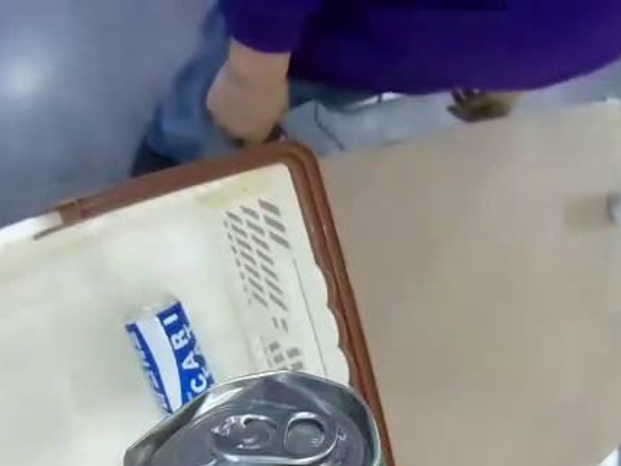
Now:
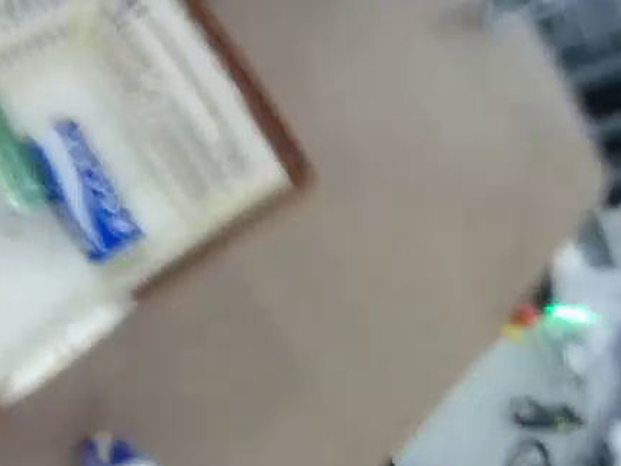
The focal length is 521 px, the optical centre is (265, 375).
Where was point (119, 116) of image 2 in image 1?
[237, 305]
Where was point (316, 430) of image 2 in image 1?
out of view
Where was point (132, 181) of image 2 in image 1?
[229, 376]
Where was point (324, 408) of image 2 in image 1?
out of view
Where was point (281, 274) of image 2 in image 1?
out of view
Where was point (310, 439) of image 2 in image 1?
out of view
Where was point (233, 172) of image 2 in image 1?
hidden
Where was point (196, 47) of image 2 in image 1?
[336, 349]
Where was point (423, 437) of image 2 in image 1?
out of view
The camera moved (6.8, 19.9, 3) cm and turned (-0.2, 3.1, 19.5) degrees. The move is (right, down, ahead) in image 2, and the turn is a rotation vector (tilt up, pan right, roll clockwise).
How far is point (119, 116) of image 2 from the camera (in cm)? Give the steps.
In image 1: (237, 305)
Lens distortion: too large to triangulate
Depth by eye ≈ 44.8 cm
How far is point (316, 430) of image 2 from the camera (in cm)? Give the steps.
In image 1: out of view, so can't triangulate
Depth by eye ≈ 59.3 cm
